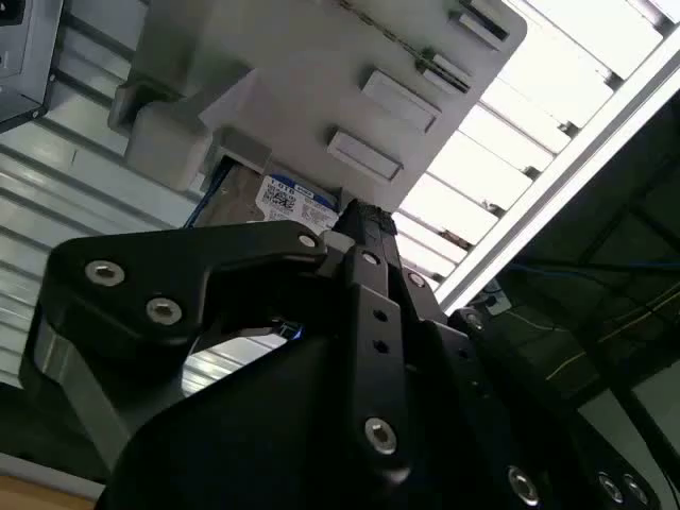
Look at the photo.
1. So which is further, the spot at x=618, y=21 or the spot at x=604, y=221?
The spot at x=604, y=221
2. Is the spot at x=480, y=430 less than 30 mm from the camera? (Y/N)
N
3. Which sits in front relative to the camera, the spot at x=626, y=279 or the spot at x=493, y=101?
The spot at x=493, y=101
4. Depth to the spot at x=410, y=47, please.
Approx. 272 mm
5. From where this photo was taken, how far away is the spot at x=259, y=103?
Approx. 296 mm
